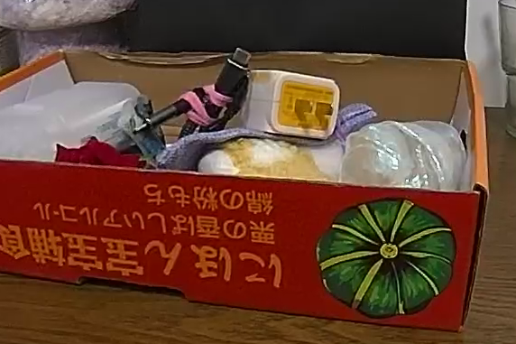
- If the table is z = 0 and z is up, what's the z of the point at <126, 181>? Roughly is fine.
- 7 centimetres.
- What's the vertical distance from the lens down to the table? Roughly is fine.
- 19 centimetres.
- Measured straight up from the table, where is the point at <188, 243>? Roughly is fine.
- 4 centimetres.
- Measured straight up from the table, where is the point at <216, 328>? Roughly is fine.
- 0 centimetres.
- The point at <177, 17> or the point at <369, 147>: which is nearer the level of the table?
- The point at <369, 147>.
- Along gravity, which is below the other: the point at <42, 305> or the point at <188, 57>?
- The point at <42, 305>.
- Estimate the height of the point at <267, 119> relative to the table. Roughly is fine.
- 7 centimetres.
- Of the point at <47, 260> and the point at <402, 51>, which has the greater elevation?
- The point at <402, 51>.
